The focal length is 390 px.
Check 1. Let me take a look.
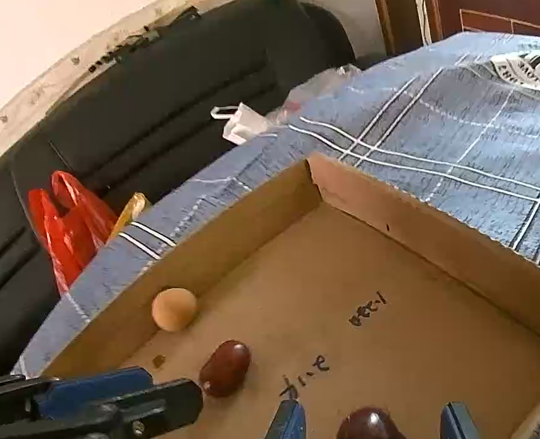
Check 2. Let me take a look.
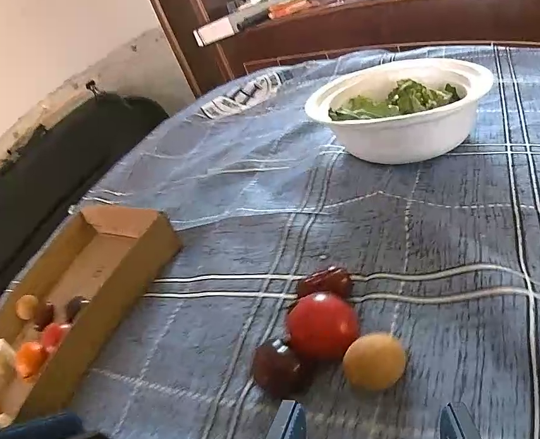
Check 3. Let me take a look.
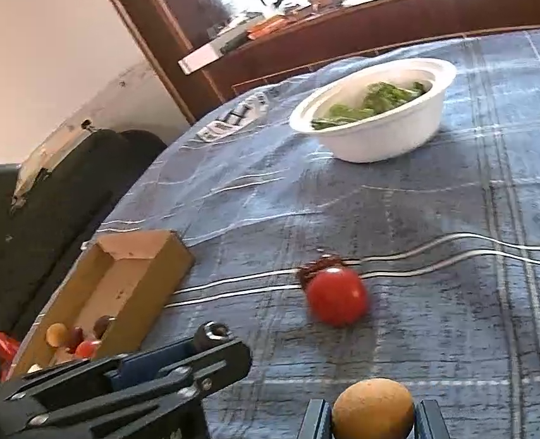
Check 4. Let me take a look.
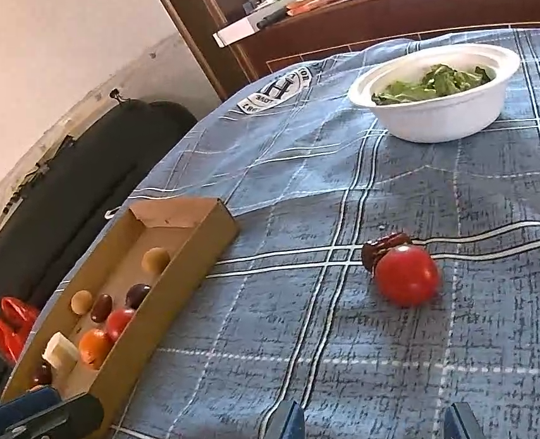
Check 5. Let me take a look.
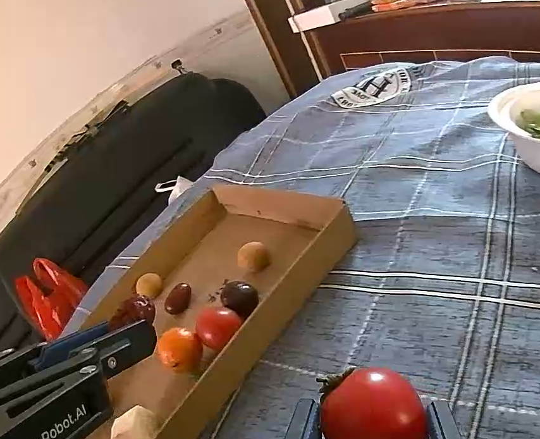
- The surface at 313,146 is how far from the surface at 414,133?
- The Euclidean distance from the surface at 414,133 to the surface at 313,146 measures 136 millimeters.
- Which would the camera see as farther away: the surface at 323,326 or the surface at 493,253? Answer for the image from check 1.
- Of the surface at 323,326 and the surface at 493,253, the one sitting further away is the surface at 323,326.
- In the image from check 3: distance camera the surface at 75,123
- From the lens, the surface at 75,123 is about 1460 millimeters away.
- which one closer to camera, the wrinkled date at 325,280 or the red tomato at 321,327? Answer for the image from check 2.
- Comparing the wrinkled date at 325,280 and the red tomato at 321,327, the smaller distance from the camera belongs to the red tomato.
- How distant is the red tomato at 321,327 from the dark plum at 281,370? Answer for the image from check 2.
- The estimated distance from the red tomato at 321,327 to the dark plum at 281,370 is 27 millimeters.
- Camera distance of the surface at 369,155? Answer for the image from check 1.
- The distance between the lens and the surface at 369,155 is 298 millimeters.
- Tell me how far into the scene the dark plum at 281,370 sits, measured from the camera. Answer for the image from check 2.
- The image puts the dark plum at 281,370 at a depth of 168 millimeters.
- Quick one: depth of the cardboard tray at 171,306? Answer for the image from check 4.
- Seen from the camera, the cardboard tray at 171,306 lies at a depth of 301 millimeters.
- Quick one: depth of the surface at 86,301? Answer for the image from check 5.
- The surface at 86,301 lies at roughly 453 millimeters from the camera.
